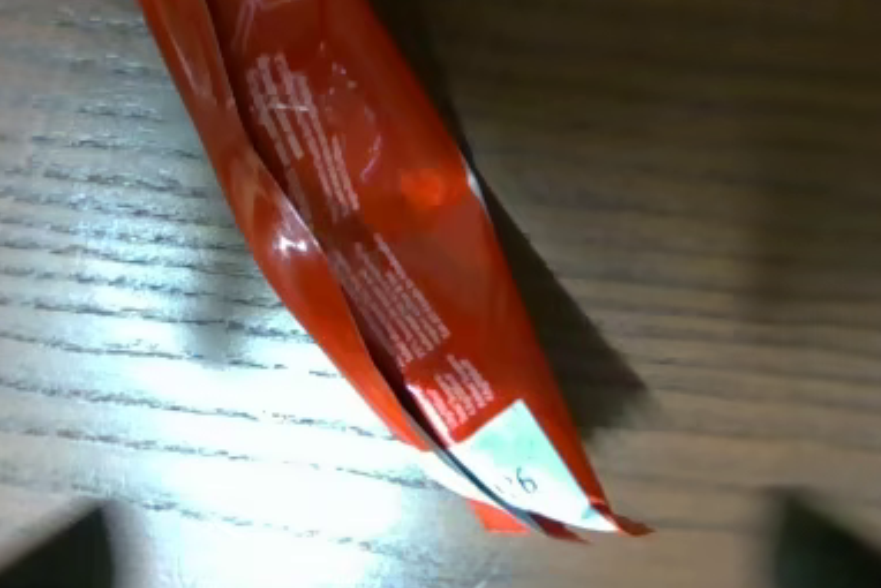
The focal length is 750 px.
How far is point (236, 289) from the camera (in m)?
0.111
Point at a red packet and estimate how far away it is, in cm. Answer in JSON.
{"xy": [333, 151], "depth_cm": 9.1}
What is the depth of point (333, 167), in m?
0.092
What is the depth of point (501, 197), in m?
0.107
